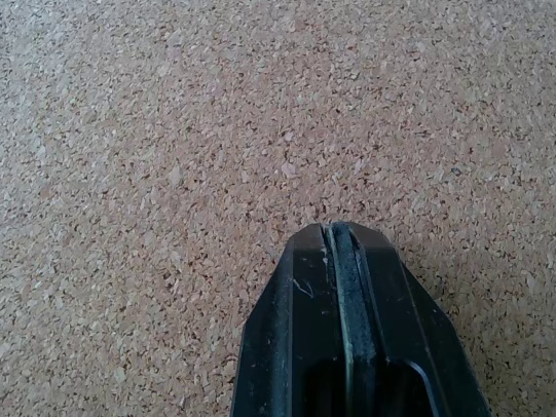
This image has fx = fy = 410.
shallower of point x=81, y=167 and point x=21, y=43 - point x=81, y=167
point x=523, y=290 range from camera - 0.096 m
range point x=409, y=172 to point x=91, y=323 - 0.093 m
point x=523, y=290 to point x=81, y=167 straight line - 0.126 m
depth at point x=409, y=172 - 0.109 m
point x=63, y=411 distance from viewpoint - 0.100 m
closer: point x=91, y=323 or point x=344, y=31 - point x=91, y=323
